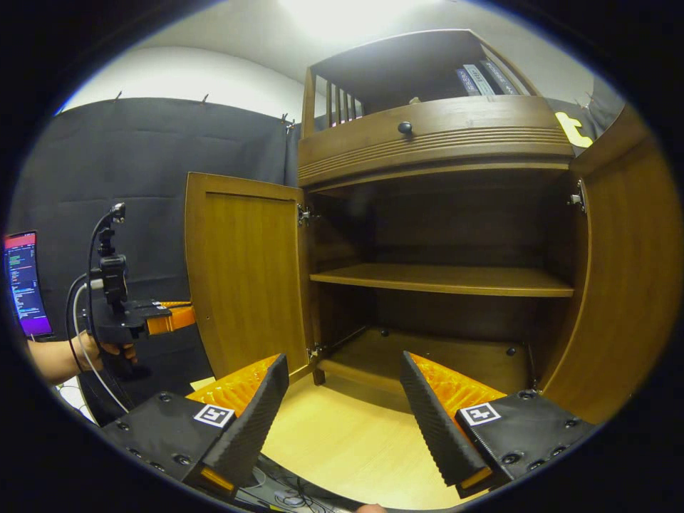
Quick one: how much further out is the spot at (214, 148) than the spot at (405, 189) (mm)?
About 504 mm.
Which is further into the scene, the spot at (270, 157) or the spot at (387, 172)?
The spot at (270, 157).
Work out how far the spot at (407, 345) is from the camera's viewpoint. In mm, please.
About 672 mm.
I'd like the distance from the camera to the spot at (260, 137). In mm, please.
About 1216 mm.
How far back from the lens is the spot at (244, 420) (mm)?
About 63 mm.
how far is it the spot at (260, 137) to the spot at (387, 172)
In mm, please.
About 1240 mm.
